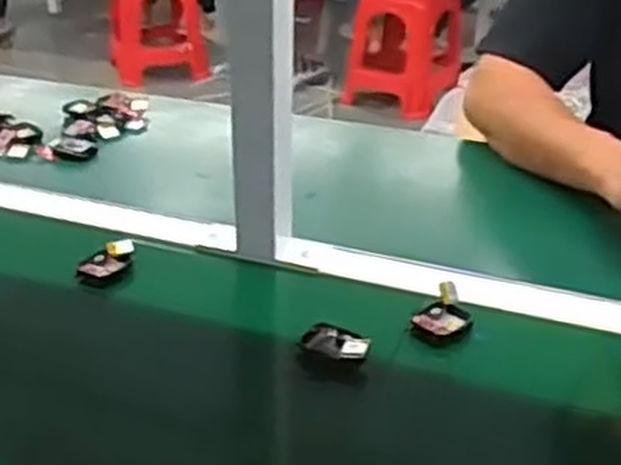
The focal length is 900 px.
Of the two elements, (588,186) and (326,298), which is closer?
(326,298)

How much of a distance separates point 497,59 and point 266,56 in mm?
363

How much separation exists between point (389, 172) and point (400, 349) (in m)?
0.408

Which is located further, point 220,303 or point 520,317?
point 220,303

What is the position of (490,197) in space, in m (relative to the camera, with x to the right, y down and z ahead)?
(0.190, -0.036, 0.973)

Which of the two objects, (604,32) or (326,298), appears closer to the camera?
(326,298)

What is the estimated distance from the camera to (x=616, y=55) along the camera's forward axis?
101.6 cm

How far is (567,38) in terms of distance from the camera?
101.3 cm

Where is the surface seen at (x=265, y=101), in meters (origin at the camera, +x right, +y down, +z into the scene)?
(-0.037, -0.104, 0.722)

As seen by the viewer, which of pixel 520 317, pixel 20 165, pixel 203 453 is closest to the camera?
pixel 520 317

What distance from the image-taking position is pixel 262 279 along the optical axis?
79.5 centimetres

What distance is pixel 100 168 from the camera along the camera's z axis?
0.972 meters

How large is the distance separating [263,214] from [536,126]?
32.2cm

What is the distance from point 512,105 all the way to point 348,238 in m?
0.241

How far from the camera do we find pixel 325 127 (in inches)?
40.46

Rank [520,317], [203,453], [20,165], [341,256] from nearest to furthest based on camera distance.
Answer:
1. [520,317]
2. [341,256]
3. [203,453]
4. [20,165]

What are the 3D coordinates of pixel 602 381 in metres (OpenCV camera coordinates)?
(0.209, 0.108, 0.655)

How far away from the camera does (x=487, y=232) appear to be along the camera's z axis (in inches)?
37.97

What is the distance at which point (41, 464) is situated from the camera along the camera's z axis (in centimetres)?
79.2

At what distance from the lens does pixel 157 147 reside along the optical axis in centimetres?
100.9

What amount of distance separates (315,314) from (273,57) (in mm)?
219

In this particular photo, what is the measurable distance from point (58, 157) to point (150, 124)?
0.128 meters

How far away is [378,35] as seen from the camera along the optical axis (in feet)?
9.584
